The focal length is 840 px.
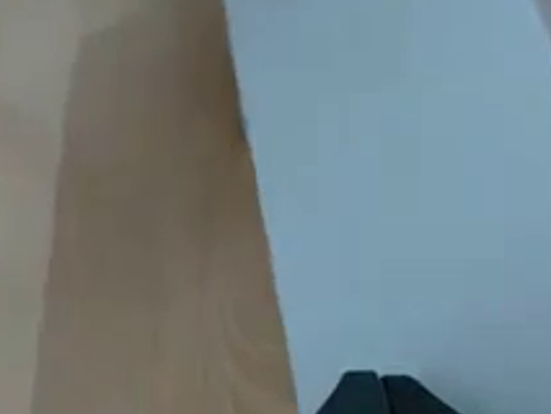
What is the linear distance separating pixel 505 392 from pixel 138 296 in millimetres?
126

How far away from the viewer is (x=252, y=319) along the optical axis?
0.610 feet

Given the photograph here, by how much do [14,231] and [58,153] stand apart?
26 mm

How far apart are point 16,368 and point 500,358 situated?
0.156 metres

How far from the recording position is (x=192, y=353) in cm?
19.1

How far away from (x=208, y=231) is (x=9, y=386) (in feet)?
0.229

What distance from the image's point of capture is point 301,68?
0.454ft

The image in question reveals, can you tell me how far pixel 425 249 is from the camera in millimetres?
113

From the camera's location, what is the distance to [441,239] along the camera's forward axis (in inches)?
4.40

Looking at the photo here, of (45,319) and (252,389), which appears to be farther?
(45,319)

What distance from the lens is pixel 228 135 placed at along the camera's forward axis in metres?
0.214

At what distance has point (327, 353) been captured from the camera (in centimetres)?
11.4

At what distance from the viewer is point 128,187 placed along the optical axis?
22.7cm

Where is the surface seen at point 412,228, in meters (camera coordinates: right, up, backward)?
(0.019, -0.003, -0.115)

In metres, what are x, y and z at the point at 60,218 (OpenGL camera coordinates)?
(-0.060, -0.004, -0.237)

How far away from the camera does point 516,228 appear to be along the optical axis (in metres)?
0.107

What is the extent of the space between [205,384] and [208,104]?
0.249 feet

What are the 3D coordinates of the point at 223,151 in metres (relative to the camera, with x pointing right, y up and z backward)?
(-0.013, 0.014, -0.213)

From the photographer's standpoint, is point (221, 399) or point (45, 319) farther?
point (45, 319)

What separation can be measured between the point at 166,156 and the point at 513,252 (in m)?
0.133
